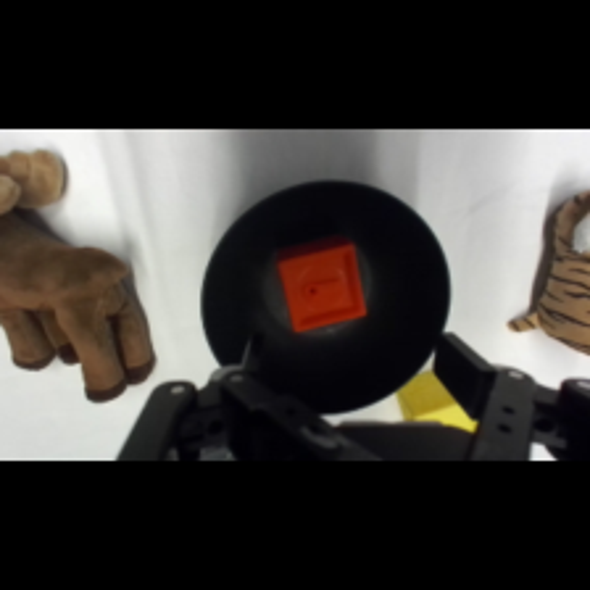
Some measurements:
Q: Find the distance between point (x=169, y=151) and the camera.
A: around 24.4 centimetres
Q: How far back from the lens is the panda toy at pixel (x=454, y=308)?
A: I can't see the panda toy here.
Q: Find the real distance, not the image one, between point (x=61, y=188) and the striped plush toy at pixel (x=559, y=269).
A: around 40.0 centimetres
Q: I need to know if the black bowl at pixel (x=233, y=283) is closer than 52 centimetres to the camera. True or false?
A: true
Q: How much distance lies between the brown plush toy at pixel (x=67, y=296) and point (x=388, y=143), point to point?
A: around 26.3 centimetres
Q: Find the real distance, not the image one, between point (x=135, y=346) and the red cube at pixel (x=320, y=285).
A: around 16.7 centimetres
